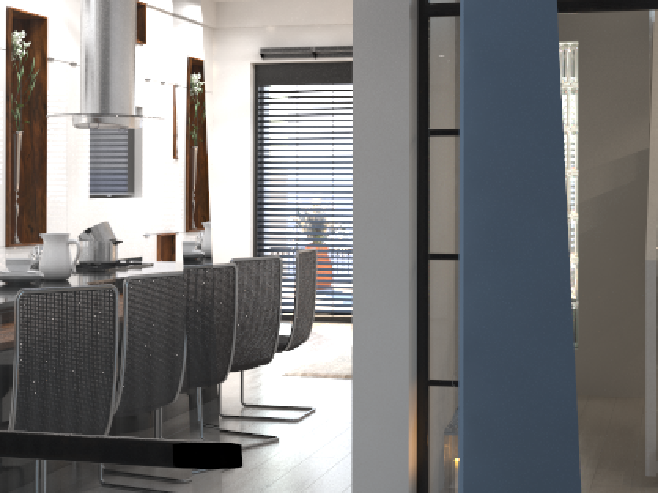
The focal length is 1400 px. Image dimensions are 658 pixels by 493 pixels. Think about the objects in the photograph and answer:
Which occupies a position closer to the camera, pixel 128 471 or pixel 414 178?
pixel 128 471

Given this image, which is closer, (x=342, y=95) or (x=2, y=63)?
(x=2, y=63)

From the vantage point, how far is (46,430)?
5.06ft

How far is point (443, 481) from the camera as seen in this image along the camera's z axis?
588 centimetres

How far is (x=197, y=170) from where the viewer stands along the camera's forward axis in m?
1.50

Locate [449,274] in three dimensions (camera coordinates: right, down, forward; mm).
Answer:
(498, 115, 5841)

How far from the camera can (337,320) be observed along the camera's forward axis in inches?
572

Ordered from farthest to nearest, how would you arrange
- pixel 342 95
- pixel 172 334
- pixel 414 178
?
pixel 342 95
pixel 414 178
pixel 172 334

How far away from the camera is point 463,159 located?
154 cm

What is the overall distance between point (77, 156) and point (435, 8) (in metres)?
4.43

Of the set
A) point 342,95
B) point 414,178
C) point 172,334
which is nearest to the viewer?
point 172,334

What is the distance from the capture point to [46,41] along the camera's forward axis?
1.52 metres

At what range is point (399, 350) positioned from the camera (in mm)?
5708

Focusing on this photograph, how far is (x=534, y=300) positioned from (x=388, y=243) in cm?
417

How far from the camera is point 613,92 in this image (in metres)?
9.40

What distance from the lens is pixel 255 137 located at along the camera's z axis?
1467 cm

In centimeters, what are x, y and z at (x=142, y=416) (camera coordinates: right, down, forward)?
(-20, 18, 151)

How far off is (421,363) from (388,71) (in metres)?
1.22

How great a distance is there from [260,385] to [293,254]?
5073mm

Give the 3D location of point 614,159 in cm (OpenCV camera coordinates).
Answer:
(191, -58, 942)

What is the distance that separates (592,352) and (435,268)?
3.93 metres

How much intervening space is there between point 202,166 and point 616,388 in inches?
327

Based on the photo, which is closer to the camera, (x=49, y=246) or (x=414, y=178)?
(x=49, y=246)
